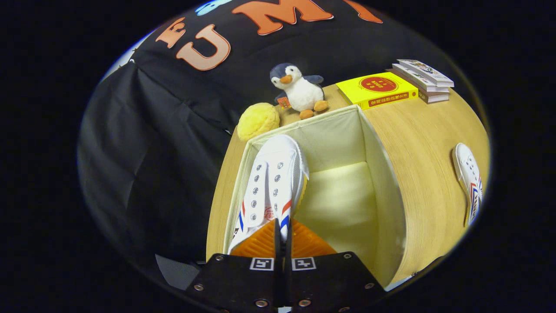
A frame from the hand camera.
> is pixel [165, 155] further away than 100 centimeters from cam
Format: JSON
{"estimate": false}
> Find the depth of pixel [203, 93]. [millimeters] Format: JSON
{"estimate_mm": 684}
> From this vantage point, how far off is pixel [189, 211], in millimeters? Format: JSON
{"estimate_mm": 688}
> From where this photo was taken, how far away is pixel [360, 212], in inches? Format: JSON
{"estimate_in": 9.1}
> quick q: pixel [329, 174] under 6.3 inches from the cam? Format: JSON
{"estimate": false}
